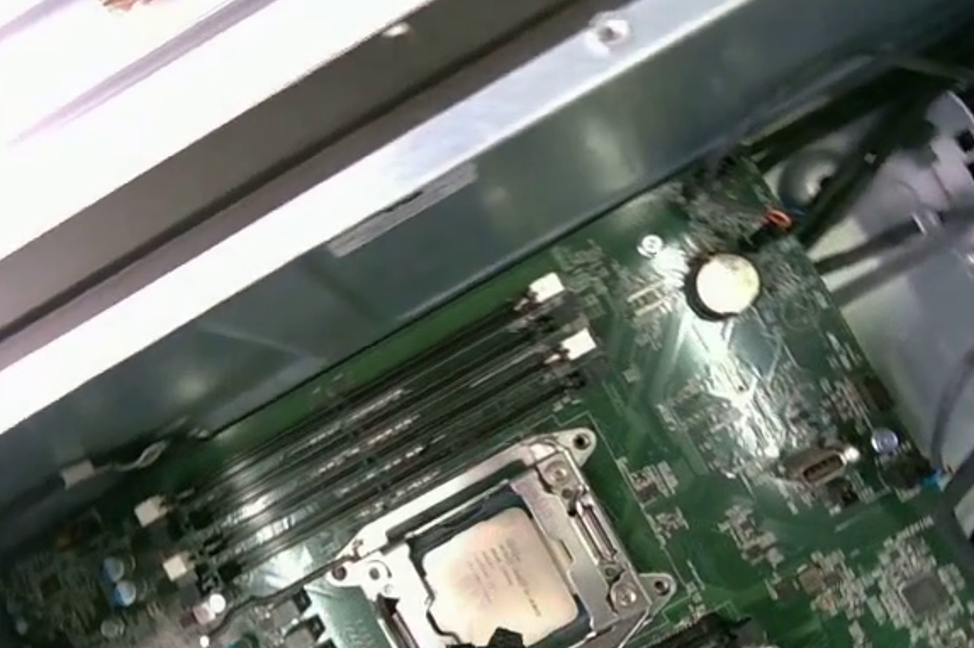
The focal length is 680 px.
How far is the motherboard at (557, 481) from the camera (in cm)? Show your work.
True span ~ 27.4 cm
Edge pixels: (129, 478), (933, 484)
Span in pixels = sqrt((933 - 129)**2 + (484 - 478)**2) = 804 px
Depth = focal length * true span / span in pixels = 680 * 27.4 / 804 = 23.2 cm
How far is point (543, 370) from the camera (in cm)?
22.4
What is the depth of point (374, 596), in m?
0.228
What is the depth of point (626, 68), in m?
0.079
